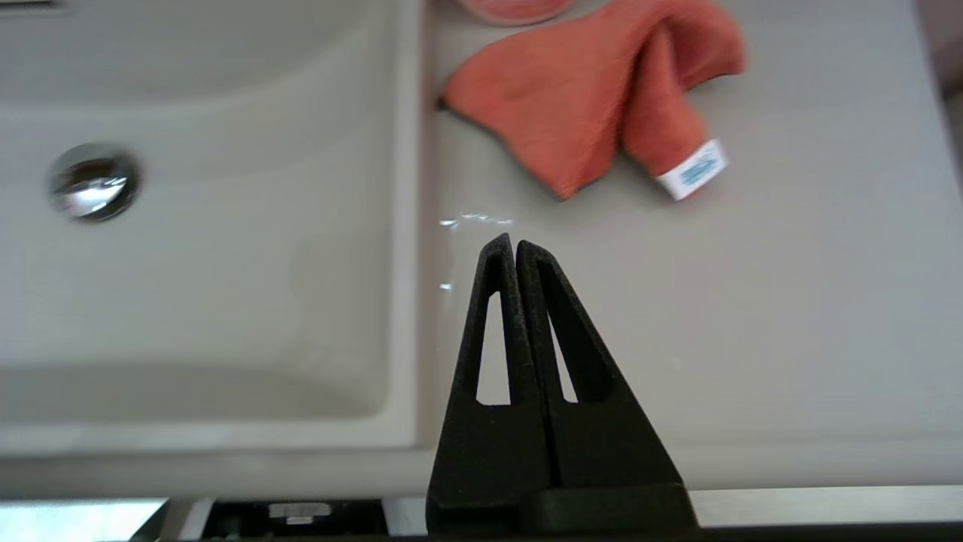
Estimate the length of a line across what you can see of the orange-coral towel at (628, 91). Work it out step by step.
True size ≈ 16.5 cm
Edge pixels: (497, 137), (744, 51)
Apparent size = √((744 − 497)² + (137 − 51)²) = 262 px
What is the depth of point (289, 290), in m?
0.374
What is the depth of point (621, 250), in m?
0.335
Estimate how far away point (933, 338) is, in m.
0.311
